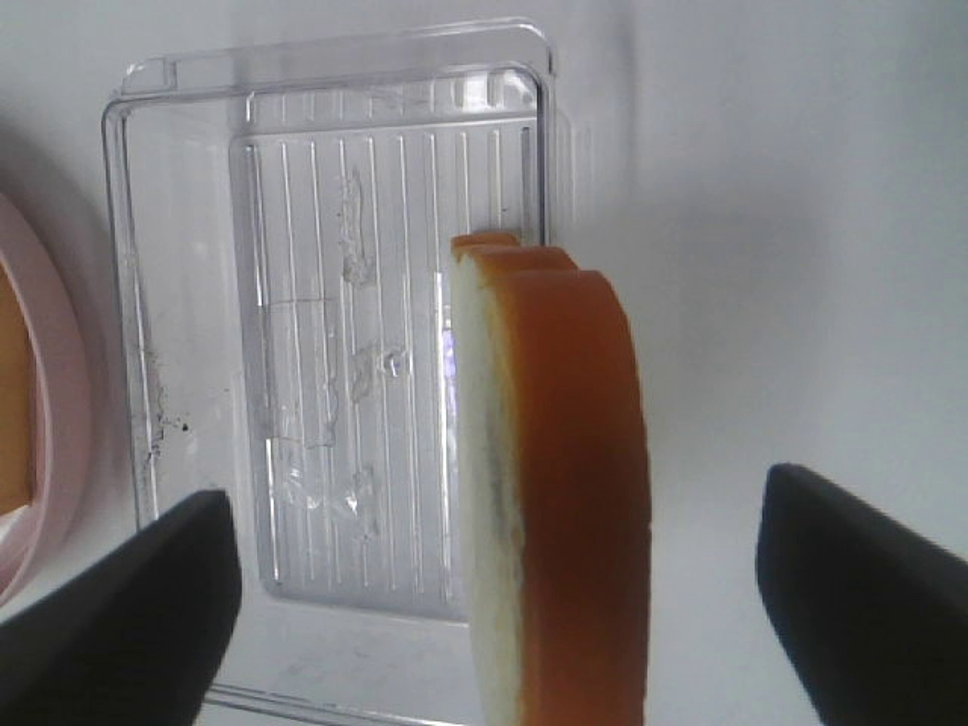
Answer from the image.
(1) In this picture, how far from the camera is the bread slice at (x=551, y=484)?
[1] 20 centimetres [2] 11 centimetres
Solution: [2] 11 centimetres
